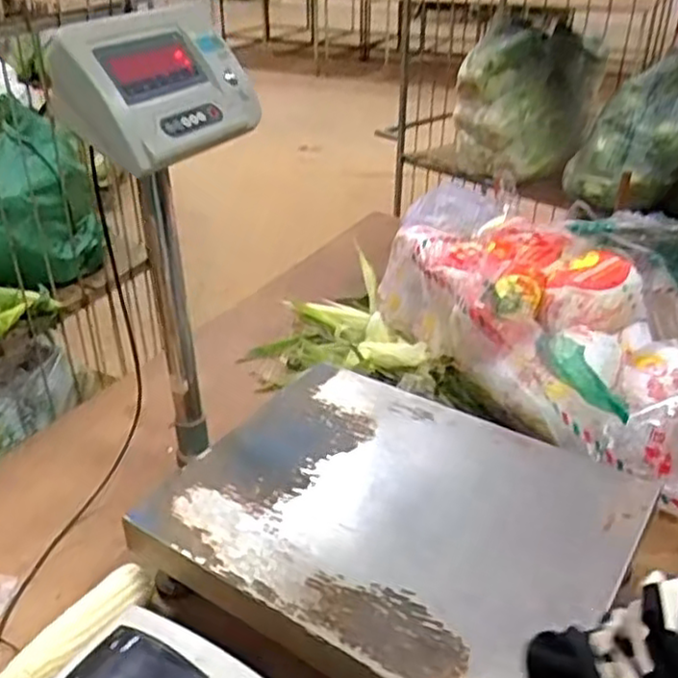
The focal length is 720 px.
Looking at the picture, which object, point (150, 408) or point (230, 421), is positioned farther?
point (230, 421)

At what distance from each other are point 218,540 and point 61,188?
111.5 cm

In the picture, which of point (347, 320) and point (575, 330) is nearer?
point (575, 330)

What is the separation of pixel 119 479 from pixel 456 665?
532 mm

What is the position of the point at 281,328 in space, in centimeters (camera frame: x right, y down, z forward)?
(-10.6, -2.0, 131.3)

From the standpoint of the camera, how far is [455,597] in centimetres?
71.2

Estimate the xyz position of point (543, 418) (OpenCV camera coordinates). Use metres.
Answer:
(0.286, 0.111, 1.016)

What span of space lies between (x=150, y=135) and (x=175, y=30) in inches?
5.39

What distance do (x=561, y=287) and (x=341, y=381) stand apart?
37.1 centimetres

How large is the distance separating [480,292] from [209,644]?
0.628 meters

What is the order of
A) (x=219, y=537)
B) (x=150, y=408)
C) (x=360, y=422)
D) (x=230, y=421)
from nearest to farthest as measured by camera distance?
1. (x=219, y=537)
2. (x=360, y=422)
3. (x=150, y=408)
4. (x=230, y=421)

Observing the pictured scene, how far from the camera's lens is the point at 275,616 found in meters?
0.718

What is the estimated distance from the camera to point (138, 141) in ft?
2.212

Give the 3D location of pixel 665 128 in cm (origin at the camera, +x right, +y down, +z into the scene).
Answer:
(90.0, -58.2, 197.7)

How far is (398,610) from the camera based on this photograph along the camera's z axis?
2.320 feet

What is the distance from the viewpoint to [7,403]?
1.681 metres

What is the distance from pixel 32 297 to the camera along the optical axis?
1.524 m

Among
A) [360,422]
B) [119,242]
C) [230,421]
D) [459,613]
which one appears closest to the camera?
[459,613]

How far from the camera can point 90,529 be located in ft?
3.046

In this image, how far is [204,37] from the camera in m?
0.784

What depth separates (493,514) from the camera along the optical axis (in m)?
0.804

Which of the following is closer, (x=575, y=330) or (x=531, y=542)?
(x=531, y=542)

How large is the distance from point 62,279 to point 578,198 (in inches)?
58.03
